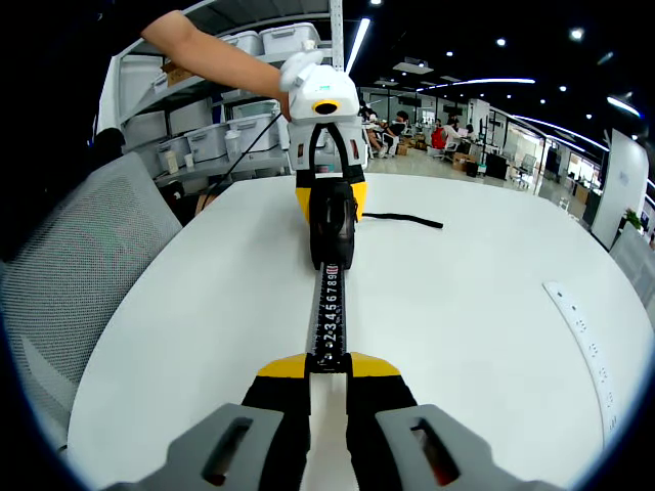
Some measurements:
What's the distance to the spot at (314, 123) from the camera position?
A: 0.126m
B: 0.070m
C: 0.225m
C

The spot at (253, 417) — depth?
A: 0.032m
B: 0.048m
C: 0.021m
D: 0.072m
B

Which is the more faraway one, the spot at (280, 139) or the spot at (396, 314)?
A: the spot at (396, 314)
B: the spot at (280, 139)
B

